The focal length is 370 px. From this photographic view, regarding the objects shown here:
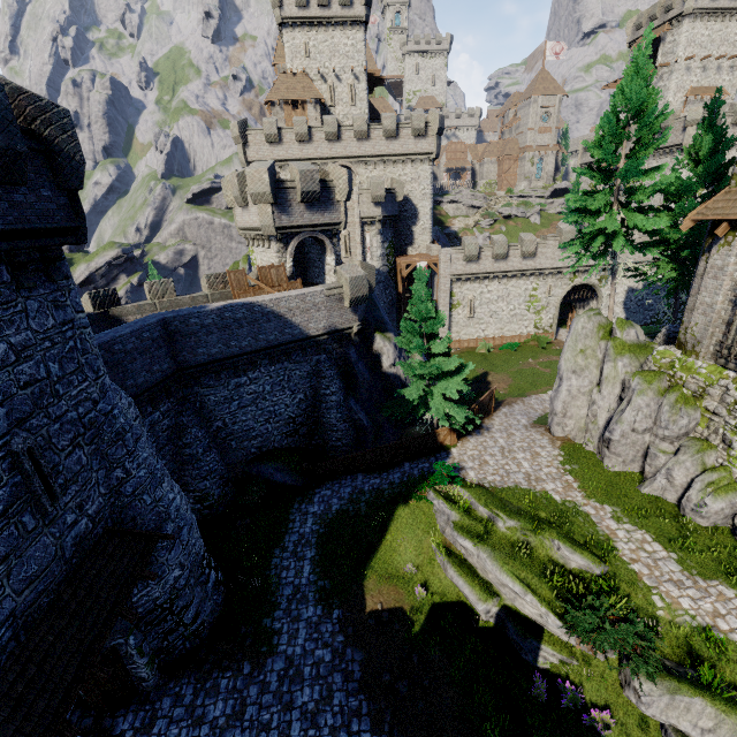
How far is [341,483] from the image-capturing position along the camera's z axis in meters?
21.3

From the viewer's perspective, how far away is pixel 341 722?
36.7 feet

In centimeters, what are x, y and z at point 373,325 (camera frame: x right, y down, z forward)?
(36, -298, 2544)

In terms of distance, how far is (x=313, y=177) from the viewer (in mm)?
22422

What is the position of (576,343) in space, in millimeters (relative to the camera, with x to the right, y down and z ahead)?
(11590, -1380, 20547)

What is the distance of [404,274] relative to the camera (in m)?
38.9

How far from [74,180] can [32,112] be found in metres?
1.47

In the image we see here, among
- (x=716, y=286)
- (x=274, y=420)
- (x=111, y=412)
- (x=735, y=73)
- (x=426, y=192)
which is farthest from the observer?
(x=735, y=73)

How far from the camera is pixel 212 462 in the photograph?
19.2 metres

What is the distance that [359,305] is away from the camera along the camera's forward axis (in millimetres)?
23359

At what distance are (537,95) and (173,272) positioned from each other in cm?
7833

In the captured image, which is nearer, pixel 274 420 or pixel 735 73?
pixel 274 420

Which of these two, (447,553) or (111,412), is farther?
(447,553)

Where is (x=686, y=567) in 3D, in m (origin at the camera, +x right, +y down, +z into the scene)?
(10.95, 6.83, 12.67)

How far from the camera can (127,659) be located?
453 inches

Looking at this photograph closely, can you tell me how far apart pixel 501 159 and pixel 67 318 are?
8529 cm

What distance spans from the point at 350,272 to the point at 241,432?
11132mm

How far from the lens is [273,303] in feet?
63.7

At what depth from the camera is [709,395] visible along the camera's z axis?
15148mm

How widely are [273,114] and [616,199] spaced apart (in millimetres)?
42438

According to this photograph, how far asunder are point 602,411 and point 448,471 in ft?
28.5

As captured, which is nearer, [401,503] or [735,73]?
[401,503]

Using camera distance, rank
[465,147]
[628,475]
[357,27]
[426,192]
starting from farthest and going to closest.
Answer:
[465,147], [357,27], [426,192], [628,475]
